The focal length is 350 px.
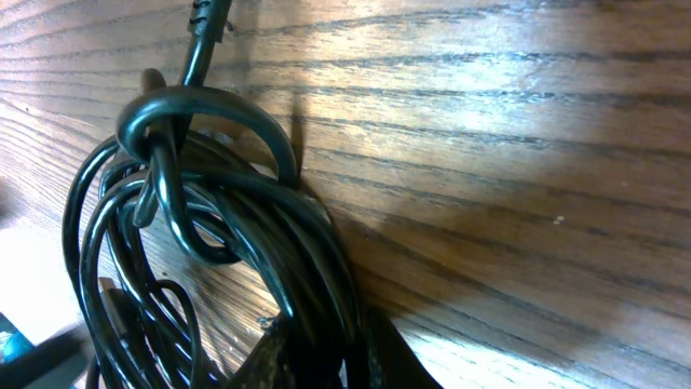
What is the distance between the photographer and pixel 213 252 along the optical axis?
3.38 inches

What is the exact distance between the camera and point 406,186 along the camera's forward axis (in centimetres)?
7.8

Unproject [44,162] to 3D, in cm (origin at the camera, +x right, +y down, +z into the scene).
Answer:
(-16.4, -1.7, 19.1)

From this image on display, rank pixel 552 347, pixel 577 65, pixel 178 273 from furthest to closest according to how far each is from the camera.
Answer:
pixel 178 273 > pixel 552 347 > pixel 577 65

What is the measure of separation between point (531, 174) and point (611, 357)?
0.134ft

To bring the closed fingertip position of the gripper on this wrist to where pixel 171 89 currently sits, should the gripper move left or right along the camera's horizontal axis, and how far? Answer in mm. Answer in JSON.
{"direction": "left", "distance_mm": 34}

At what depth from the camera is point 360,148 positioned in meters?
0.080

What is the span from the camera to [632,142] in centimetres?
5.4

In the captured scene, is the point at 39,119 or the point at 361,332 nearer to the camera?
the point at 361,332

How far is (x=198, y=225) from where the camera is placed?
91 millimetres

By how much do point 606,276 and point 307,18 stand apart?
7.7 cm

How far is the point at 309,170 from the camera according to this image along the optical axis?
3.59 inches

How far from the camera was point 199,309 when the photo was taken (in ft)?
0.521

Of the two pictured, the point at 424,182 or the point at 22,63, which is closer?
the point at 424,182

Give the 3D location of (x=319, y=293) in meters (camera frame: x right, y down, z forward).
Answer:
(-0.005, 0.023, 0.082)

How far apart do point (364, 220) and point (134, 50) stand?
0.300ft

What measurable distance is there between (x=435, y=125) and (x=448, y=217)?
0.066 ft

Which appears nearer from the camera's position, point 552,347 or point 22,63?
point 552,347

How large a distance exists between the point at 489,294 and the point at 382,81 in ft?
0.170

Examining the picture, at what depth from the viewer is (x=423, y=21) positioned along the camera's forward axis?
6.3 cm

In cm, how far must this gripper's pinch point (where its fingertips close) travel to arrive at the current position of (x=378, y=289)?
1.3

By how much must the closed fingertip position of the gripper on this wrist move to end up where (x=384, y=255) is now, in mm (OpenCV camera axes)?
(11, -19, -6)

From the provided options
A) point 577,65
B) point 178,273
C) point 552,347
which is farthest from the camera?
point 178,273

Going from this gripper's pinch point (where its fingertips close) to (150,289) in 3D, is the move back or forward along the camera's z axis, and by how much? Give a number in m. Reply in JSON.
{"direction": "forward", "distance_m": 0.042}

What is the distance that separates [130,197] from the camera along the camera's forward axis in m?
0.102

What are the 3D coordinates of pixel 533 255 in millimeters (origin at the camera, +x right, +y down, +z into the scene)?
(38, 12, 69)
